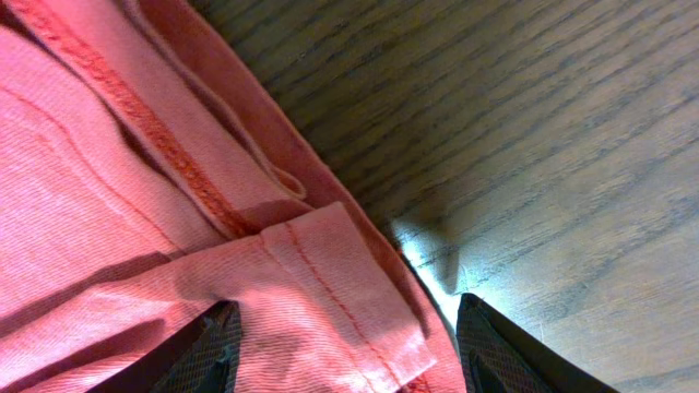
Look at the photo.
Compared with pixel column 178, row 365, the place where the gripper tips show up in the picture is higher.
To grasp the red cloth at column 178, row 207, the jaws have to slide left.
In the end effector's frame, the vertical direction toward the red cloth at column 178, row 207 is up.
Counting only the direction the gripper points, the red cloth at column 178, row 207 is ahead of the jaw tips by 6 mm.
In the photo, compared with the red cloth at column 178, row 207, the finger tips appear lower.
